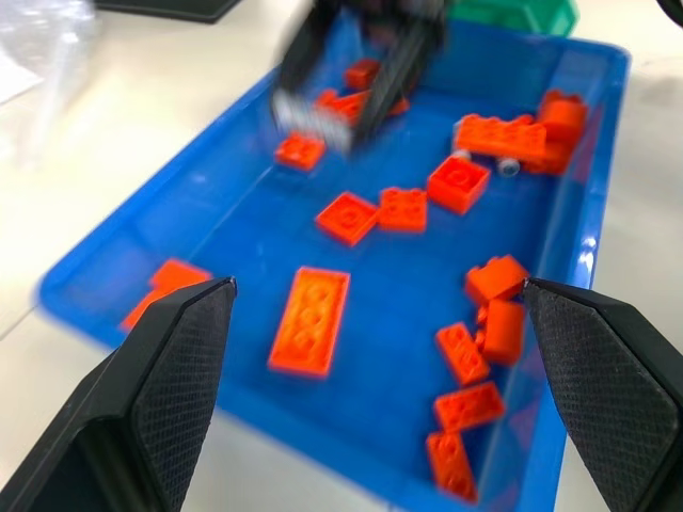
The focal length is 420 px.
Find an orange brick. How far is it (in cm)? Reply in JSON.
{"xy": [302, 351], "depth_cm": 21.7}
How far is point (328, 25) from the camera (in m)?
0.25
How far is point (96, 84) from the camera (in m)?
0.42
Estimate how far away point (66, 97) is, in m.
0.38
